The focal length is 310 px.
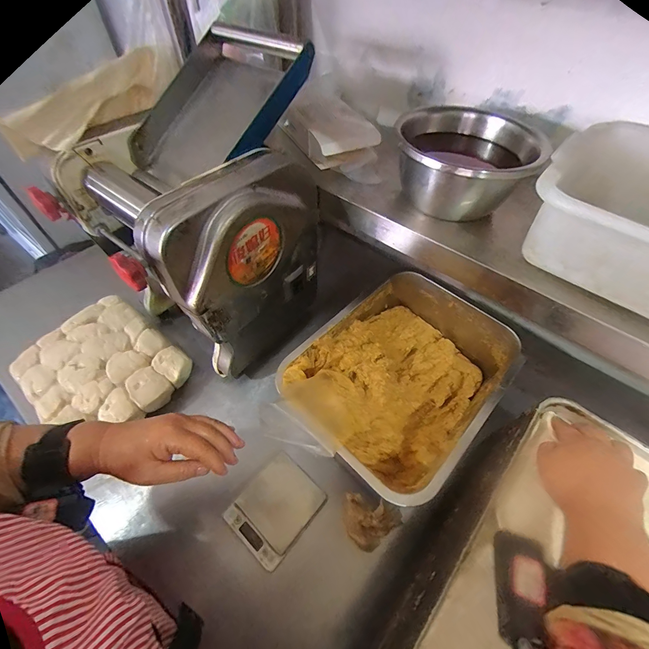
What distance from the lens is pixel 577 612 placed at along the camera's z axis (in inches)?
8.20

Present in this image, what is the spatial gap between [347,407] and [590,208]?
0.354 metres

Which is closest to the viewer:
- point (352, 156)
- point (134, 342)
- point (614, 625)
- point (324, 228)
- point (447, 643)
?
point (614, 625)

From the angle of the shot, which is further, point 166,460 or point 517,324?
point 517,324

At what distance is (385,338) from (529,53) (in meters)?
0.486

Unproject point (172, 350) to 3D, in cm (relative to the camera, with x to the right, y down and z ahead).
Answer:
(-29.0, 5.1, 60.0)

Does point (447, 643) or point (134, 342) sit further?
point (134, 342)

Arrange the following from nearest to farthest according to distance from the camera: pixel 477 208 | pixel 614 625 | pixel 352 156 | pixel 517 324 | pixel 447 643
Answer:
pixel 614 625 → pixel 447 643 → pixel 477 208 → pixel 352 156 → pixel 517 324

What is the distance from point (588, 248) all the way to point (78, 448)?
549 millimetres

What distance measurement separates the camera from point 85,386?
0.541 m

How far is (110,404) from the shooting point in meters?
0.525

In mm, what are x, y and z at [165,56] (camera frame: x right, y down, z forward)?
(-258, -435, 513)

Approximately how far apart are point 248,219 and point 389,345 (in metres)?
0.350

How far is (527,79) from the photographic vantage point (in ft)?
1.590

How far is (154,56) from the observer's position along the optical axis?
50.6cm

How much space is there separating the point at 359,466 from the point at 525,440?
19.6cm

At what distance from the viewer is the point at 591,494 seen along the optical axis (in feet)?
0.903

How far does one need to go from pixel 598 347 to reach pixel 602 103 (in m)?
0.354

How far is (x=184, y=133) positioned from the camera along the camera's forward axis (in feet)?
1.676

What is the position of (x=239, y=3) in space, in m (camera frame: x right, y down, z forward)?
(-0.152, -0.574, 0.565)

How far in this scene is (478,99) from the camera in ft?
1.772

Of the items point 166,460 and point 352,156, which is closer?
point 166,460

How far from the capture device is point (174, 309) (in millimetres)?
723
